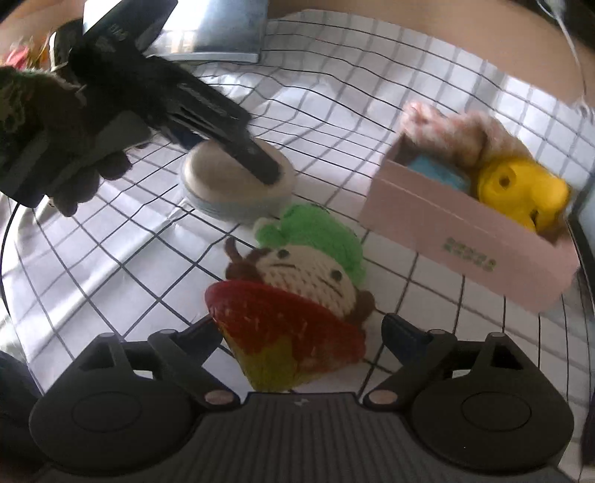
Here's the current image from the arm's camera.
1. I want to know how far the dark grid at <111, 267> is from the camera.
Around 8.3 inches.
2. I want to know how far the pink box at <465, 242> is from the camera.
Around 7.5 inches.
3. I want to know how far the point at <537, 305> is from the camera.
Around 7.3 inches.
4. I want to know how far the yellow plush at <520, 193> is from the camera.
Around 7.3 inches.
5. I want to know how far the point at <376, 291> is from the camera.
Around 8.4 inches.
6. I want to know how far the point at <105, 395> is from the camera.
Around 1.9 inches.
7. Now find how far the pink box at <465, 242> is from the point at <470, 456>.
Best guess: 7.4 inches.
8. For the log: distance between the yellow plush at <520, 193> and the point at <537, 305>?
I'd say 4.0 inches.
